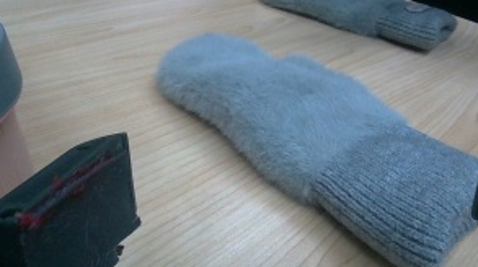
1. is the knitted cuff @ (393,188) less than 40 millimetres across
no
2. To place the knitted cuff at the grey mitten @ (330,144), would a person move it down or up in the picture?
up
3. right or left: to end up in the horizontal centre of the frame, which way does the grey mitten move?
left
